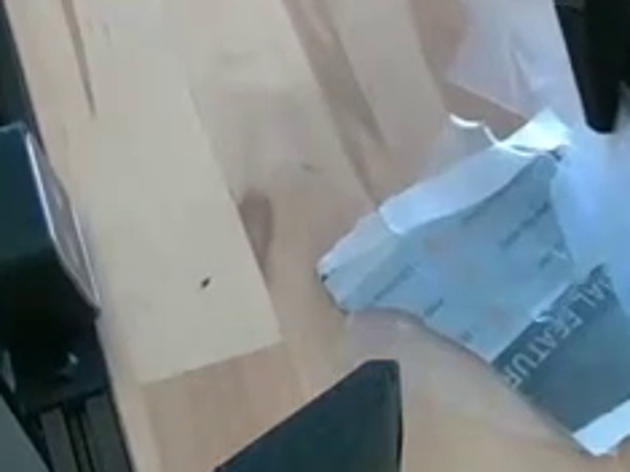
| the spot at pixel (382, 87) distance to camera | 33.2cm |
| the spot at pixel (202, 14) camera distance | 34.3cm |
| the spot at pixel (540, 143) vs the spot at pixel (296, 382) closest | the spot at pixel (296, 382) |
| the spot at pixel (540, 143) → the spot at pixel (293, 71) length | 9.7cm |
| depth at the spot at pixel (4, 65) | 32.7cm |
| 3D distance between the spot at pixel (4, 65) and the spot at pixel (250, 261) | 11.3cm |
